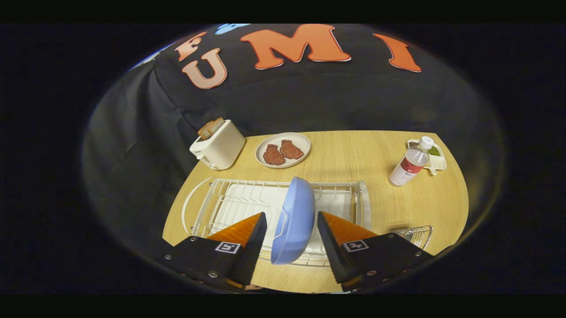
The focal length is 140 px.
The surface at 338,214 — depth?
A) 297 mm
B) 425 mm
A
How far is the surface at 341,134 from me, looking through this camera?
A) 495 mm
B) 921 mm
A
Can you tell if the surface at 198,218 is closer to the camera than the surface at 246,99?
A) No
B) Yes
B
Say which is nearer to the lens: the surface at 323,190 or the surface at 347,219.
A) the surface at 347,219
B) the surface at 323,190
A
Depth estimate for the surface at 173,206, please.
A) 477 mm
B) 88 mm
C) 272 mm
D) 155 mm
A
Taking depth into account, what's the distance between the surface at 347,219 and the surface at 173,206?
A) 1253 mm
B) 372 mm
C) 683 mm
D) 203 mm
C
